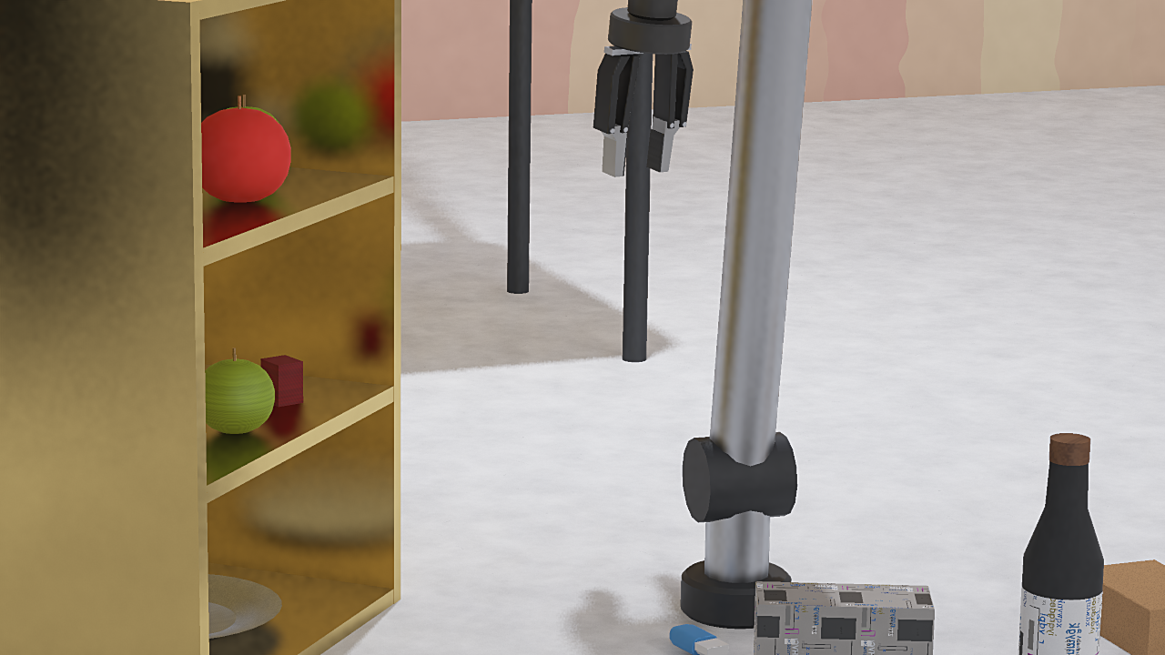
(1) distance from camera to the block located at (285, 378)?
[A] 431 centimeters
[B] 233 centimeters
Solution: [B] 233 centimeters
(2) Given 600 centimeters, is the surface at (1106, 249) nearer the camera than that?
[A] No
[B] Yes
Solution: [B] Yes
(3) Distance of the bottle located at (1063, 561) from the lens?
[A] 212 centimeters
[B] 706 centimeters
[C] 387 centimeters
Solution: [A] 212 centimeters
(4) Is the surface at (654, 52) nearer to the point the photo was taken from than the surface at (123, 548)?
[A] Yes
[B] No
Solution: [B] No
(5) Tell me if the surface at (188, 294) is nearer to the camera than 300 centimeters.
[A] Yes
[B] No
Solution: [A] Yes
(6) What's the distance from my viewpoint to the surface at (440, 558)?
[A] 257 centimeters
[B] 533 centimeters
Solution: [A] 257 centimeters
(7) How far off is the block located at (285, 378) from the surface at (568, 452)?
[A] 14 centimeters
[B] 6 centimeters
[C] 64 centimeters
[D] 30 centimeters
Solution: [C] 64 centimeters
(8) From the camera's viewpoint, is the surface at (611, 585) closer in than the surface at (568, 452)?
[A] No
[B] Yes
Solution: [B] Yes
